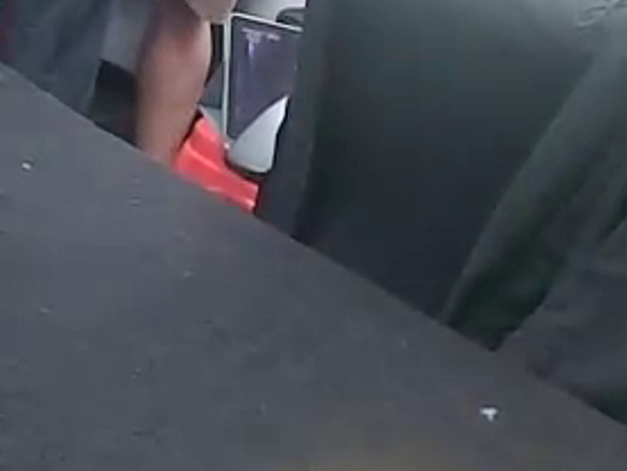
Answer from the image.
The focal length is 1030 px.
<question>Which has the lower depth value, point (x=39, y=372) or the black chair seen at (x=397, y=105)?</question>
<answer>point (x=39, y=372)</answer>
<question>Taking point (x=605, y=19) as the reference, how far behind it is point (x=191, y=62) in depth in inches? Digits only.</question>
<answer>45.1</answer>
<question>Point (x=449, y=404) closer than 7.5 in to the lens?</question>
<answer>no</answer>
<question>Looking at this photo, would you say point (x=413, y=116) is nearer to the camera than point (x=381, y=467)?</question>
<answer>no</answer>
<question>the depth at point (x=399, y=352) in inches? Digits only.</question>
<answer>18.8</answer>
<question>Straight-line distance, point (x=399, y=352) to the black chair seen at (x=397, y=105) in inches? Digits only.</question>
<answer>8.3</answer>
